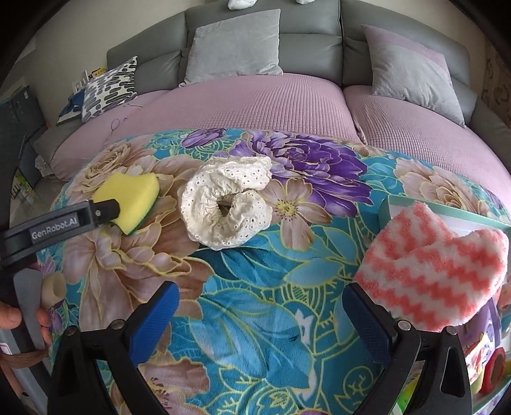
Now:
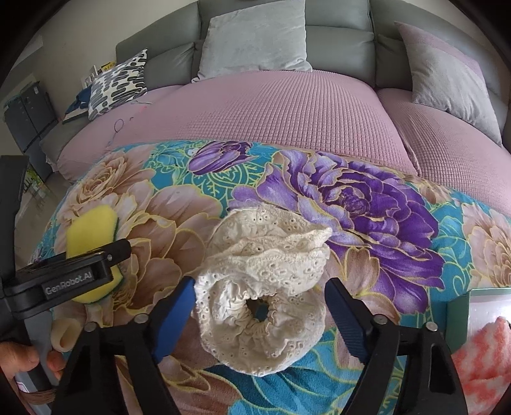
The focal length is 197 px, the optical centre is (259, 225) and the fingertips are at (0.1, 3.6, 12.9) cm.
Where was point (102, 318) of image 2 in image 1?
[110, 244]
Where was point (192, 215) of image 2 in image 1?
[184, 170]
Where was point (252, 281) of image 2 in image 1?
[220, 178]
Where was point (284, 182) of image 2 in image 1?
[248, 147]
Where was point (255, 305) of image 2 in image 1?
[224, 209]
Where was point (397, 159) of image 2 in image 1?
[346, 135]
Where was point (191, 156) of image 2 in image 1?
[183, 138]
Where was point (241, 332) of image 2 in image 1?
[215, 224]
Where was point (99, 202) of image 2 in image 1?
[110, 173]
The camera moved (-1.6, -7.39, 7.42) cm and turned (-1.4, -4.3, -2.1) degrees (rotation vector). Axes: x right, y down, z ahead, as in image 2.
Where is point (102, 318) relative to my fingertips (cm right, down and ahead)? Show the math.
Match in image 1: (110, 244)
Lens distortion: too large to triangulate
Depth ~ 12.3 cm
Right of the camera ~ -14.6 cm
Down from the camera ~ 8.6 cm
Offset = (right, down, depth) - fingertips = (-14.6, 8.6, 12.3) - (0.1, 3.6, 12.9) = (-14.7, 5.0, -0.6) cm
Would closing now pinch that exact spot? no
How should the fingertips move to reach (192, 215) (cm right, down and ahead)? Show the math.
Match in image 1: (184, 170)
Lens distortion: too large to triangulate
Depth ~ 17.5 cm
Right of the camera ~ -6.2 cm
Down from the camera ~ -0.9 cm
Offset = (right, down, depth) - fingertips = (-6.2, -0.9, 17.5) - (0.1, 3.6, 12.9) = (-6.3, -4.5, 4.6) cm
Would closing now pinch that exact spot? no
